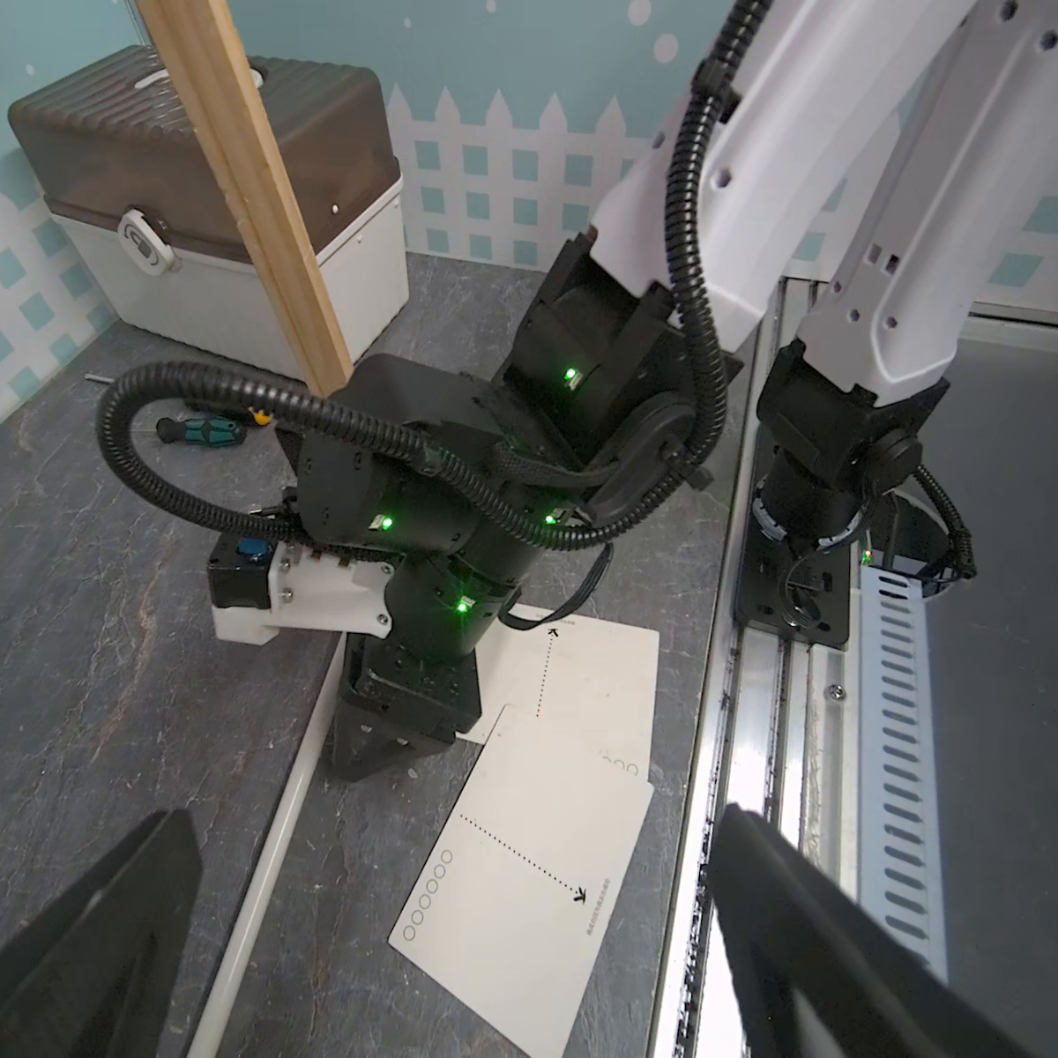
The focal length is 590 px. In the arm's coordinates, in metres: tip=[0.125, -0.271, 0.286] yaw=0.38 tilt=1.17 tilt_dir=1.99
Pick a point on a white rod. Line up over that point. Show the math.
White rod: at (212, 1023)
Spot straight below the gripper: (493, 981)
Error right in the image ≈ -0.146 m
Error up in the image ≈ -0.015 m
Image right, in the arm's axes = (cos(yaw), sin(yaw)) = (cos(0.38), sin(0.38)) = (0.929, 0.371)
Image up, in the arm's axes = (-sin(yaw), cos(yaw)) = (-0.371, 0.929)
Move = error right × image right + error up × image up = -0.146 × (0.929, 0.371) + (-0.015) × (-0.371, 0.929) = (-0.130, -0.068) m
Target = tip + move = (0.125, -0.271) + (-0.130, -0.068) = (-0.005, -0.339) m
Length of the move = √((-0.130)² + (-0.068)²) = 0.147 m
Lined up to begin with (within 0.02 m)? 0.147 ≥ 0.02, so no
